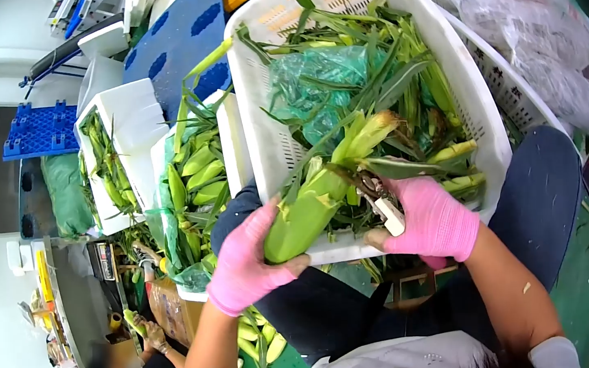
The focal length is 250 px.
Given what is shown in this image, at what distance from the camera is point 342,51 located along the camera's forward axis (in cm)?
50.4

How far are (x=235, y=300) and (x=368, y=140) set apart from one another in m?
0.23

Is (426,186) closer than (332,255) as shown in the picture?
Yes

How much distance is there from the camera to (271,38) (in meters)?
0.70

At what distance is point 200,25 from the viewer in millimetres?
1020

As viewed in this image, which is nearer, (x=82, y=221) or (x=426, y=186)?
(x=426, y=186)

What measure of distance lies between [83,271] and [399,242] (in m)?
2.66

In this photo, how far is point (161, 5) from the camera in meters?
1.47

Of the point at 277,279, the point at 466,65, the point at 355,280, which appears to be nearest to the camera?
the point at 277,279

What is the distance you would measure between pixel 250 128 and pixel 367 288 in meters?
0.61

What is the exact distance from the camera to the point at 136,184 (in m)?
0.94

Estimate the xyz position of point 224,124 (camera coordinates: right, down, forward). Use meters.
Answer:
(-0.184, -0.162, 0.643)

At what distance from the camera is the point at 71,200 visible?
1.28 m

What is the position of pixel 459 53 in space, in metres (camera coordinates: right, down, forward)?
(0.284, -0.221, 0.310)

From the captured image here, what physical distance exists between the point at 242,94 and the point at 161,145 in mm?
420

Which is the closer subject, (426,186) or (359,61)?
(426,186)

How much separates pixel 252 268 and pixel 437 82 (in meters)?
0.49

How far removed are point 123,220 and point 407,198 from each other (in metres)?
1.40

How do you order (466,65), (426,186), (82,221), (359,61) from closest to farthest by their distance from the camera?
(426,186) < (466,65) < (359,61) < (82,221)

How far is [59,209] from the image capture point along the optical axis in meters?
1.23

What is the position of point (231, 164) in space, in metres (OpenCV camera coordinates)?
(-0.161, -0.053, 0.630)

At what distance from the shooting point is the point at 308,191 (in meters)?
0.26

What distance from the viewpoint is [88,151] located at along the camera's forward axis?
1008 millimetres
